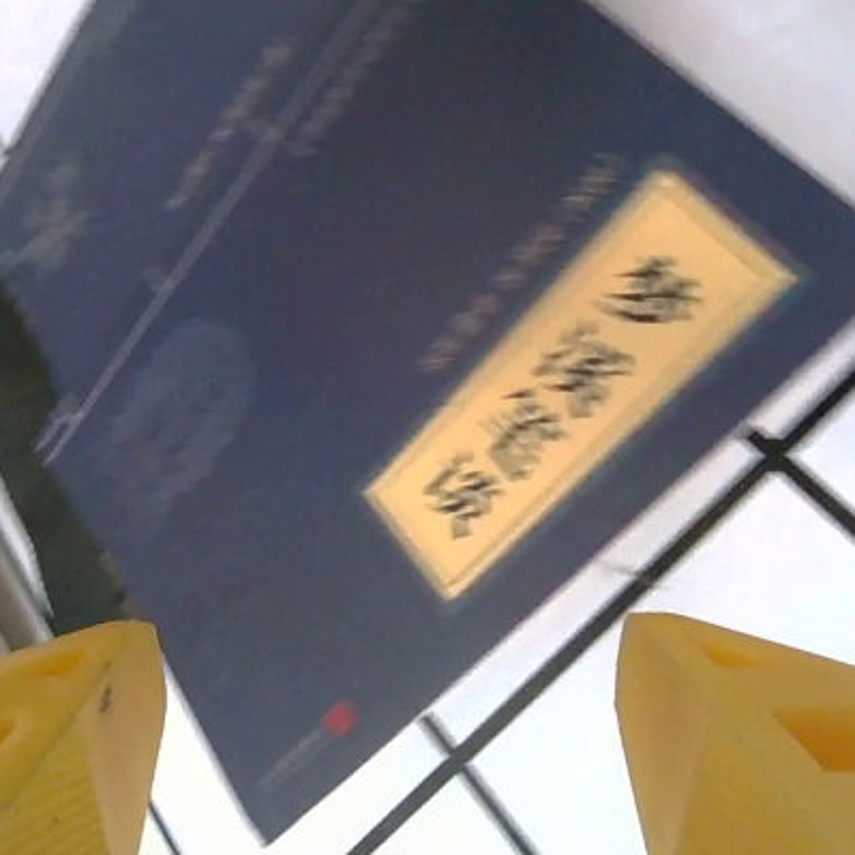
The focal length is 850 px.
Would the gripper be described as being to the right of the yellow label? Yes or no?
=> no
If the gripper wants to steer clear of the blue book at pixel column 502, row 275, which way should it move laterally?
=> left
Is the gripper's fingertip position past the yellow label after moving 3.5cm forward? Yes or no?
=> no
